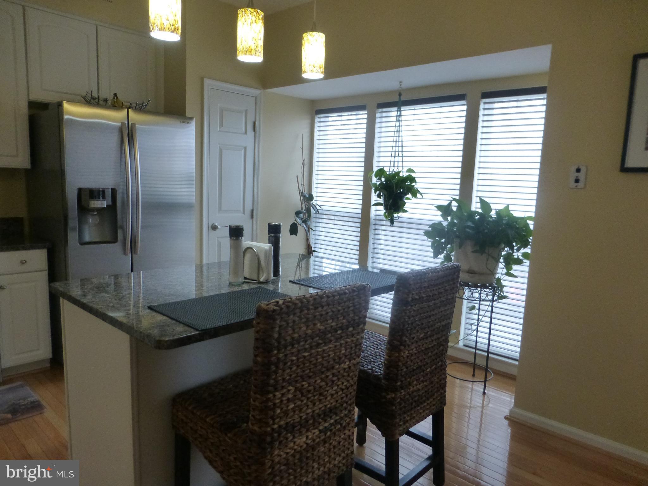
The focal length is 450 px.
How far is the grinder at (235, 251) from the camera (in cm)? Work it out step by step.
Edges: (236, 224), (236, 284)
True size ≈ 25.1 cm
Size in the image = 284 - 224 = 60 px
Depth = focal length × true size / size in the image = 450 × 25.1 / 60 = 188.2 cm
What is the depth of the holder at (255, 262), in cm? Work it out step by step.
Edges: (257, 242), (257, 282)
True size ≈ 17.8 cm
Size in the image = 282 - 242 = 40 px
Depth = focal length × true size / size in the image = 450 × 17.8 / 40 = 200.2 cm
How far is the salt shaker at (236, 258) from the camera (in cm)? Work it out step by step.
Edges: (236, 224), (236, 284)
True size ≈ 25.0 cm
Size in the image = 284 - 224 = 60 px
Depth = focal length × true size / size in the image = 450 × 25.0 / 60 = 187.5 cm
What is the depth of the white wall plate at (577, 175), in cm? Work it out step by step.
Edges: (579, 165), (577, 188)
True size ≈ 12.0 cm
Size in the image = √((579 - 577)² + (188 - 165)²) = 23 px
Depth = focal length × true size / size in the image = 450 × 12.0 / 23 = 234.8 cm
